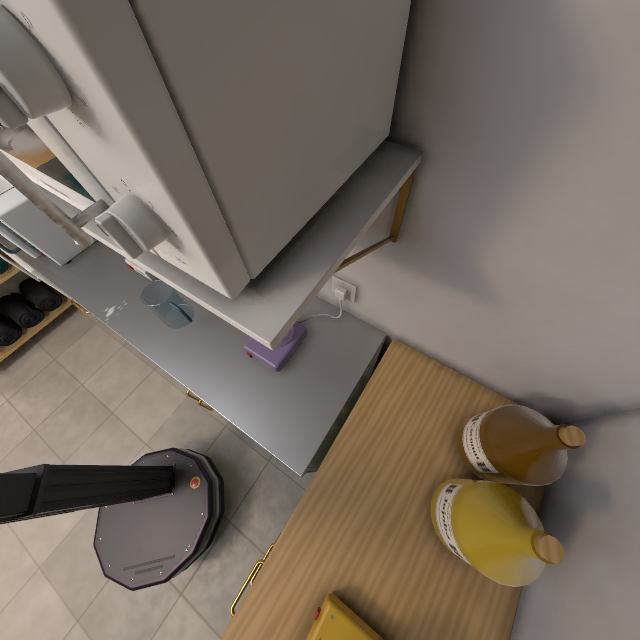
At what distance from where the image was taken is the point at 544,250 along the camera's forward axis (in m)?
0.42

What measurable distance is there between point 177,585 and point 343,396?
1.36m

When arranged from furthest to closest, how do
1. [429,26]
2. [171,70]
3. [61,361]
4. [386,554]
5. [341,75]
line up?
[61,361] → [386,554] → [429,26] → [341,75] → [171,70]

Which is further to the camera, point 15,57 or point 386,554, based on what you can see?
point 386,554

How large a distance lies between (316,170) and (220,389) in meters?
0.72

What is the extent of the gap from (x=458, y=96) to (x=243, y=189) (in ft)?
1.05

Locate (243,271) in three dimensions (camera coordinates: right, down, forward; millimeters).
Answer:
(-76, -48, 268)

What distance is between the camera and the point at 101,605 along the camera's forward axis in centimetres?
125.7

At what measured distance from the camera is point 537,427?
1.713 ft

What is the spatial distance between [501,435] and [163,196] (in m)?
0.69

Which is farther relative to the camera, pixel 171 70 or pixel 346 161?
pixel 346 161

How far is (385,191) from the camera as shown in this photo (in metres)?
0.37

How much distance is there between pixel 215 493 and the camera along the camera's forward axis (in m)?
1.30

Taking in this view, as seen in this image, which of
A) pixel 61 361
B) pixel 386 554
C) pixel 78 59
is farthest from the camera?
pixel 61 361

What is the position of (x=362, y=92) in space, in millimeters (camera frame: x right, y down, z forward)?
(47, -249, 296)

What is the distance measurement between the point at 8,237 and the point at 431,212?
4.770 ft

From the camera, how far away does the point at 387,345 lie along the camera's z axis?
97.0 centimetres

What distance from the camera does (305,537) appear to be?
64.8 centimetres

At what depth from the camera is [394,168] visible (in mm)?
394

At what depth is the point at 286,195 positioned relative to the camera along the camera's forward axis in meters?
0.27

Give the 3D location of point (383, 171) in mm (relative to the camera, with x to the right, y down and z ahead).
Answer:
(92, -215, 392)

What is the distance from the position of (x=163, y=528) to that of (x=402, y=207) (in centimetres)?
154.8

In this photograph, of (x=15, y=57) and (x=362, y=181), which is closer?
(x=15, y=57)
